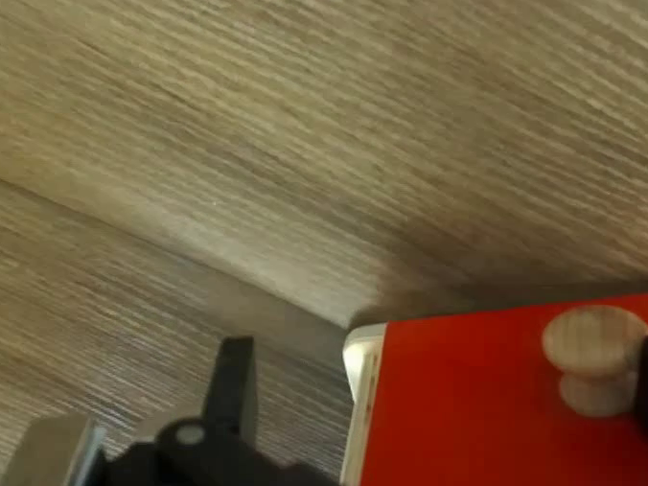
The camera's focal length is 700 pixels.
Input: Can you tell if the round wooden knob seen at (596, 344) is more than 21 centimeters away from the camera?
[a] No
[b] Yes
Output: a
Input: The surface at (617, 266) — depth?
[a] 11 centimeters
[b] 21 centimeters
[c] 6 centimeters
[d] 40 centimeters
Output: b
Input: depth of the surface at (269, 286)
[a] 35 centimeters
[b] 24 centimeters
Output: b
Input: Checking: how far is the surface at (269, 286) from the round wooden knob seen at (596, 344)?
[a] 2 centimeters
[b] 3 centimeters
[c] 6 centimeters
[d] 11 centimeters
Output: d
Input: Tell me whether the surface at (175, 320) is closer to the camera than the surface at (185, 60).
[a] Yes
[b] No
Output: b
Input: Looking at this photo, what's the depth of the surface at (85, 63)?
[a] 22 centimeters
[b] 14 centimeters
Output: a
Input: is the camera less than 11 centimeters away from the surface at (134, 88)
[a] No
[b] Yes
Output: a
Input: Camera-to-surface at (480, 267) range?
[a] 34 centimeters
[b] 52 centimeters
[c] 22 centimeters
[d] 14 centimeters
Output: c
